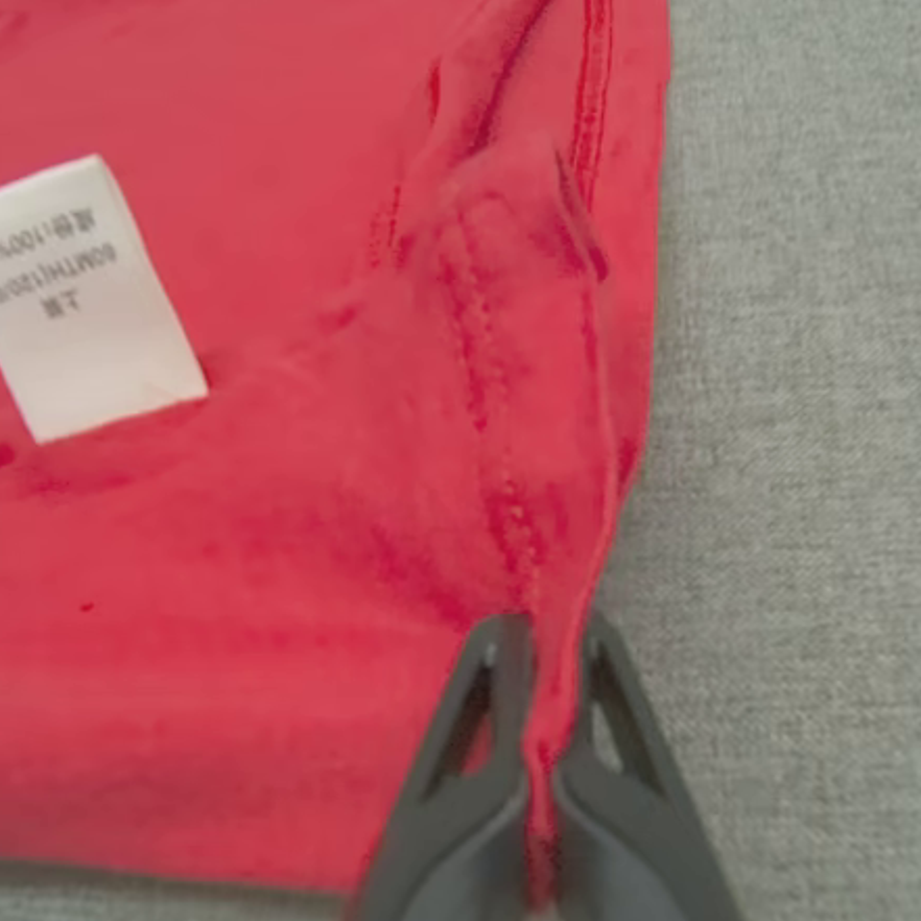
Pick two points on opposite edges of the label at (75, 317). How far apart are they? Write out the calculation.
Physical span ≈ 3.3 cm
Opposite edges: (15, 183), (121, 417)
Span in the image = √((121 - 15)² + (417 - 183)²) = 257 px
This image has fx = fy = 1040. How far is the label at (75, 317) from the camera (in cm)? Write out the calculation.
Distance from the camera = focal length · physical span / span in the image = 1040 · 3.3 / 257 = 13.4 cm
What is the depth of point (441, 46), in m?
0.216
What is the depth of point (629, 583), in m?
0.139
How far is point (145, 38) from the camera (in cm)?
24.6
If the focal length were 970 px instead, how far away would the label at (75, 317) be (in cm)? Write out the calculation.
Distance from the camera = focal length · physical span / span in the image = 970 · 3.3 / 257 = 12.5 cm
